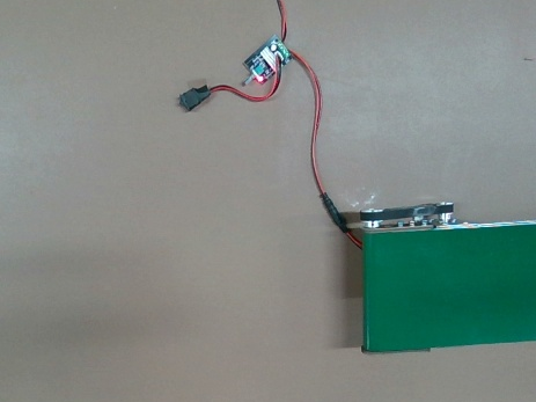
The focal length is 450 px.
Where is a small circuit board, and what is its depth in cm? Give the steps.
Location: (262, 61)
Edges: (248, 77), (285, 45)
Apparent size = √((285 − 248)² + (77 − 45)²) = 49 px
Actual size ≈ 5.7 cm
Depth = focal length × actual size / apparent size = 450 × 5.7 / 49 = 52.3 cm
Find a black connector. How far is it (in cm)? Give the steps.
Location: (195, 96)
Edges: (180, 104), (208, 90)
Apparent size = √((208 − 180)² + (104 − 90)²) = 31 px
Actual size ≈ 3.8 cm
Depth = focal length × actual size / apparent size = 450 × 3.8 / 31 = 55.2 cm
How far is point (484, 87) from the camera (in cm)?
56.0
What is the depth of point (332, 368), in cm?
63.5
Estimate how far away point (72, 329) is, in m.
0.62
